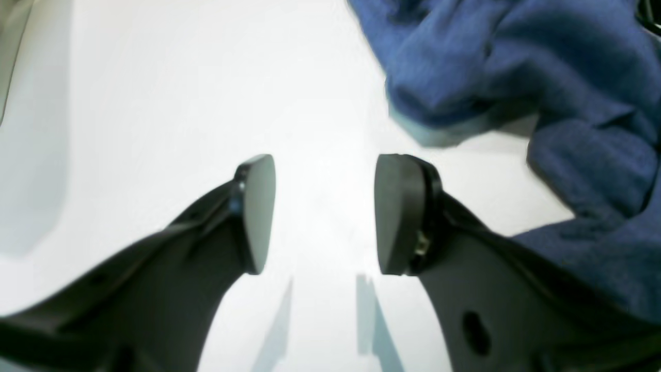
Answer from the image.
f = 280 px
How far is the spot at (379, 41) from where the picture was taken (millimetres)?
Approximately 278 millimetres.
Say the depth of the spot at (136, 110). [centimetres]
It's 28.6 centimetres away.
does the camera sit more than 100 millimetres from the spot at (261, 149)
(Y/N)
Y.
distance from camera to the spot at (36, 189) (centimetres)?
Its depth is about 25.8 centimetres.
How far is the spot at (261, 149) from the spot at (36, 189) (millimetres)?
Just about 218 millimetres.
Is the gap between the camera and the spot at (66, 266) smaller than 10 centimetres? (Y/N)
N.
